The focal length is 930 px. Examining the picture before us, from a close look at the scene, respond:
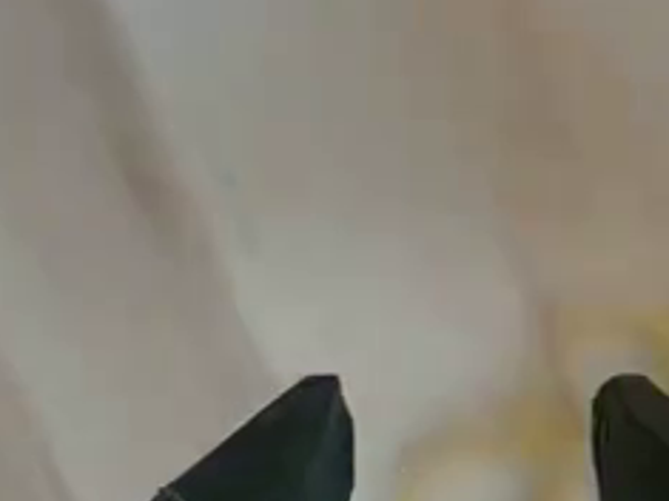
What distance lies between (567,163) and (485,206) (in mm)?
14

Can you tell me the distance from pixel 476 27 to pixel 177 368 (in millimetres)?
75

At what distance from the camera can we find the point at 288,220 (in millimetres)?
149

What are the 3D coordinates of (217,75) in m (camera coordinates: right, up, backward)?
(-0.017, 0.027, -0.143)

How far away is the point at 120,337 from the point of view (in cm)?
16.0

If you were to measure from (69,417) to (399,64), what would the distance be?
0.09m

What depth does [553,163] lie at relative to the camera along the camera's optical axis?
0.459 ft

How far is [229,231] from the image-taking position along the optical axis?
0.15 metres

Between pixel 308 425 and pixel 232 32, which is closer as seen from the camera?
pixel 308 425

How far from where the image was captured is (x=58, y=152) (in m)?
0.15

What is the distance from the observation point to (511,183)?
0.14 metres

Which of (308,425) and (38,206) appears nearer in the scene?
(308,425)

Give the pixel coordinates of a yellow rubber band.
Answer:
(519, 482)

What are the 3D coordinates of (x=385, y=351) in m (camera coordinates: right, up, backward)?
(0.009, -0.017, -0.154)

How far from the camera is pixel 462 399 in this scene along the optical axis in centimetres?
15.4

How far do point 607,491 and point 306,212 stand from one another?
0.07 metres

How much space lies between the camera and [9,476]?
17.2 cm
